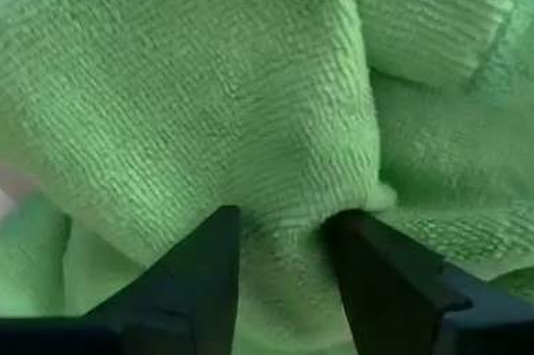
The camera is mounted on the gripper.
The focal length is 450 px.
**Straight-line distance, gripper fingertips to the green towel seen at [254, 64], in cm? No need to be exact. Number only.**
4

